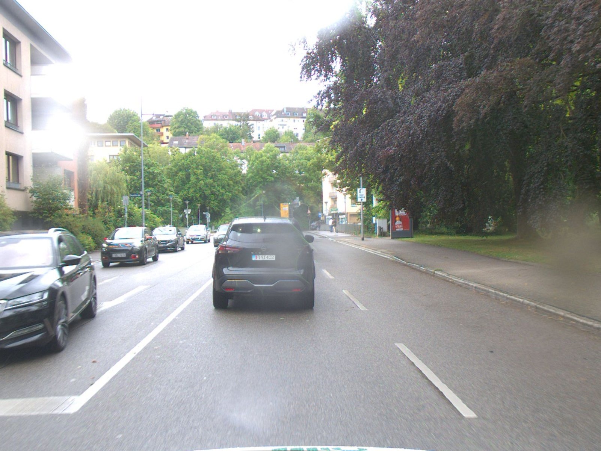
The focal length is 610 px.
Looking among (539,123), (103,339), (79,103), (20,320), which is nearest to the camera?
(20,320)

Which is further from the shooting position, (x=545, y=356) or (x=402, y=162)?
(x=402, y=162)

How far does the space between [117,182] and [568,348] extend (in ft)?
168

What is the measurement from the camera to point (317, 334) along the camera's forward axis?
28.2 ft

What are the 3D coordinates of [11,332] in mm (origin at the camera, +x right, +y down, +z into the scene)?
(-3347, 1178, 6953)

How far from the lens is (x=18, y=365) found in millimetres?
6917

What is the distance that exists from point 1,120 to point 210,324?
22.9 metres

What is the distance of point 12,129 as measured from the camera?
29405 mm

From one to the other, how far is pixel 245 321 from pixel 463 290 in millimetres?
6424

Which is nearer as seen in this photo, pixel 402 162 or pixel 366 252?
pixel 402 162

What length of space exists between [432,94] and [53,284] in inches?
684

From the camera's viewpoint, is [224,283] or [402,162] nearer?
[224,283]

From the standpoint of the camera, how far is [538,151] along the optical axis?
22618mm

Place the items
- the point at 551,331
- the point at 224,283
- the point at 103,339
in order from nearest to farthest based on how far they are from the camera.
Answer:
1. the point at 103,339
2. the point at 551,331
3. the point at 224,283

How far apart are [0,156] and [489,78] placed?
21483 millimetres

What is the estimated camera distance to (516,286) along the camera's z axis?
13.8m

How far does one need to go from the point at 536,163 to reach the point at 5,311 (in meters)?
18.0

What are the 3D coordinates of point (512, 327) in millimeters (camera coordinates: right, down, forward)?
(3190, 1460, 9202)

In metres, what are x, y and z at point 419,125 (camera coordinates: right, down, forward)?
(4.22, -3.36, 21.57)

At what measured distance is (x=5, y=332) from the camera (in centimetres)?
693

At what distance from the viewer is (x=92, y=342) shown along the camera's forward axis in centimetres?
784

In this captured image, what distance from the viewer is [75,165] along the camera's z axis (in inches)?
1569

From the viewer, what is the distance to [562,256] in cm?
1909
